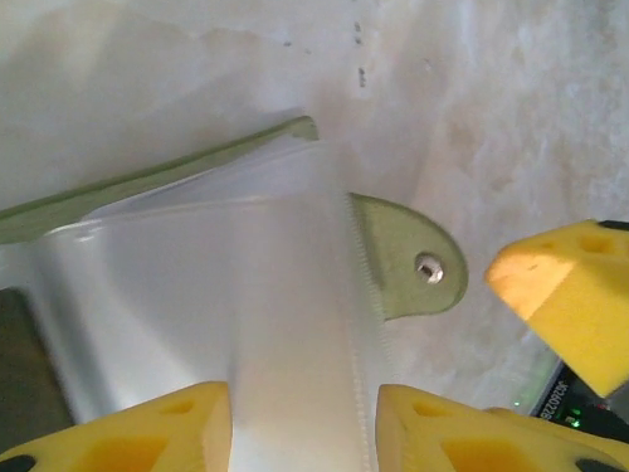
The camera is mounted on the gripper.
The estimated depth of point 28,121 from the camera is 4 in.
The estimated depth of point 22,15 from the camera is 4 in.
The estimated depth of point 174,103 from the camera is 5 in.
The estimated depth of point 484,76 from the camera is 9 in.
